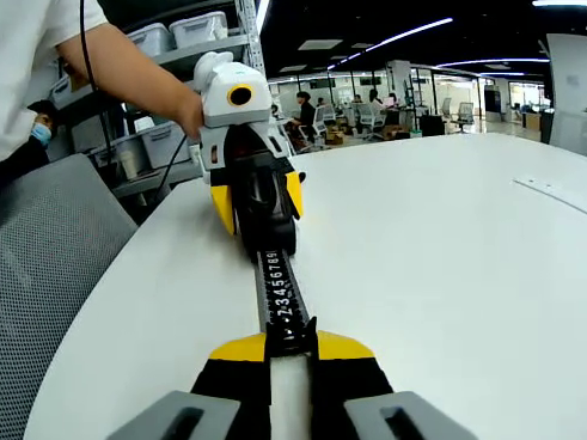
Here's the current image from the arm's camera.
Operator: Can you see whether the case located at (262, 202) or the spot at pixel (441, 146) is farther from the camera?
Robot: Between the spot at pixel (441, 146) and the case located at (262, 202), the one that lies farther from the camera is the spot at pixel (441, 146).
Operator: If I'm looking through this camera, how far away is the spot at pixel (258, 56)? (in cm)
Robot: In camera coordinates, the spot at pixel (258, 56) has a depth of 88.7 centimetres.
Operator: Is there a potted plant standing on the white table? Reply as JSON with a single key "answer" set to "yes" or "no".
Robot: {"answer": "no"}
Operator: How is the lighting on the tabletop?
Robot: Very bright, nearly washed out
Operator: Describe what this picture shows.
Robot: A person's arm reaches to a white and yellow hand-held gripper over a white table, with a black ruler marked with white numbers running toward the black and yellow jaws in the foreground, and an office with people and chairs behind.
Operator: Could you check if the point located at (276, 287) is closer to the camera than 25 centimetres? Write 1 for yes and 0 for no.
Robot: 1
